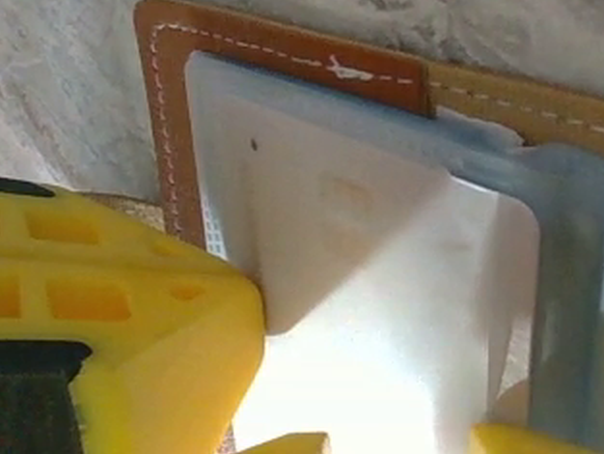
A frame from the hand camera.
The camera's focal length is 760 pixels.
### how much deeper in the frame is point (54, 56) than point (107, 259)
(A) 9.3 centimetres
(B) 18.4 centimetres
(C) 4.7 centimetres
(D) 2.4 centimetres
C

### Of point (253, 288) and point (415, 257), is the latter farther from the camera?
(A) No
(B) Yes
A

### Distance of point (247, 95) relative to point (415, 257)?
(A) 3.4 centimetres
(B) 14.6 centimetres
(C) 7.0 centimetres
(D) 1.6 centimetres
A

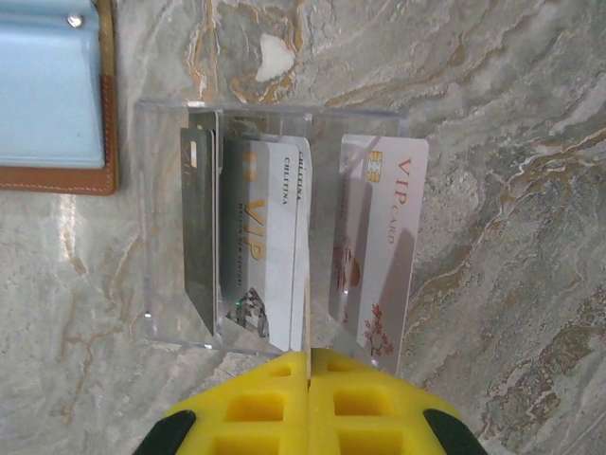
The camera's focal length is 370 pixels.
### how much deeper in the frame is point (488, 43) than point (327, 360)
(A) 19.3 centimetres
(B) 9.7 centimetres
B

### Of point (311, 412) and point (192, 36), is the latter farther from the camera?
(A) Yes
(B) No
A

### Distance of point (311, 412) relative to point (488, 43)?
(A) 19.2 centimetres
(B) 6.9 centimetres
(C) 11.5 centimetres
A

